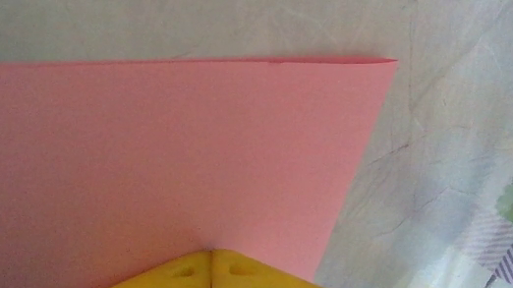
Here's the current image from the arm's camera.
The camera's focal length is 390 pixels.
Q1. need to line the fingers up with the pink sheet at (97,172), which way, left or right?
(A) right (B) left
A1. B

